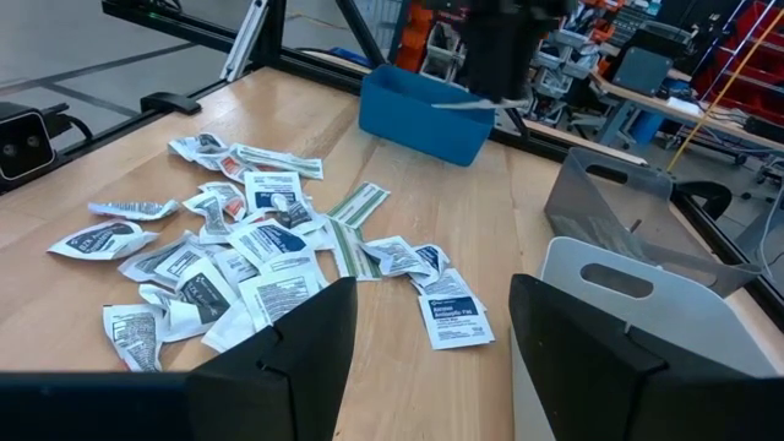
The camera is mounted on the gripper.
the blue bin @ (442, 132) approach-axis distance ahead of gripper (cm) = 44
required lateral move for the white packet @ (113, 239) = left
the blue bin @ (442, 132) left or right of hand = right
forward gap from fingertips along the gripper's axis to the white packet @ (113, 239) (cm) = 16
